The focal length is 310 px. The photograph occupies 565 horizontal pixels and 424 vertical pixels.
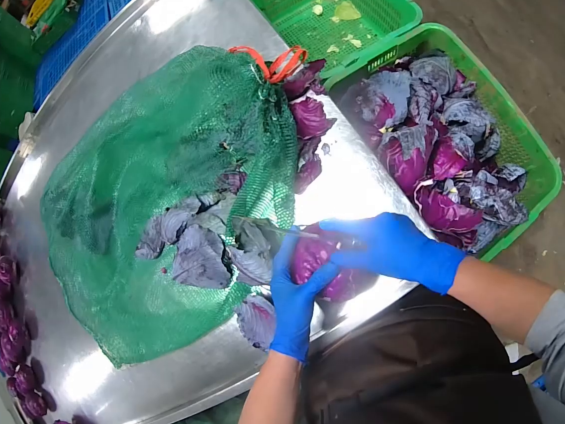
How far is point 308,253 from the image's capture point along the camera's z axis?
419 mm

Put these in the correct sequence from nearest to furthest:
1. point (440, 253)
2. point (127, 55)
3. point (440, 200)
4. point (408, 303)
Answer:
point (440, 253) → point (408, 303) → point (440, 200) → point (127, 55)

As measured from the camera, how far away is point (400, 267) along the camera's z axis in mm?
351

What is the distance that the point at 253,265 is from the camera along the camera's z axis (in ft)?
1.771

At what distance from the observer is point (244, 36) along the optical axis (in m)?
0.639

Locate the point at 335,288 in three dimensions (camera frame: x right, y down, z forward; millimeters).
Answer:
(70, 106, 410)

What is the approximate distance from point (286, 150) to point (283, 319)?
270 millimetres

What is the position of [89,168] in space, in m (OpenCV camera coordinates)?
(-0.472, -0.087, 0.624)

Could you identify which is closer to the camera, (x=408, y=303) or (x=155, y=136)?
(x=408, y=303)

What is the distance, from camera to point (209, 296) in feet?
1.875

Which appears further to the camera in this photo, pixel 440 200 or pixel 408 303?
pixel 440 200

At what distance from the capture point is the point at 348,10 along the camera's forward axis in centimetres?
112.0

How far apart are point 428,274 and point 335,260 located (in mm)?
121

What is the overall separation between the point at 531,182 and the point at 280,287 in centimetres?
86.2

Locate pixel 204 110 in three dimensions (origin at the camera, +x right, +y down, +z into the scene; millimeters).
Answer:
(-132, -158, 467)

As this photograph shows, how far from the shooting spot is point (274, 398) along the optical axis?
0.363 m

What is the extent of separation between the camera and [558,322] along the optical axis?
8.20 inches

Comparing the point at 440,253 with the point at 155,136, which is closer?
the point at 440,253

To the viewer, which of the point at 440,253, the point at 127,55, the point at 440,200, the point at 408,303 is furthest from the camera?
the point at 127,55

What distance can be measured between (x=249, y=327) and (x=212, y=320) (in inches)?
3.02

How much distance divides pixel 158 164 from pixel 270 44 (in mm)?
357

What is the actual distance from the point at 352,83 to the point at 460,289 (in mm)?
630

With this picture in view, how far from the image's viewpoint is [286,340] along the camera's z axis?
0.386 meters
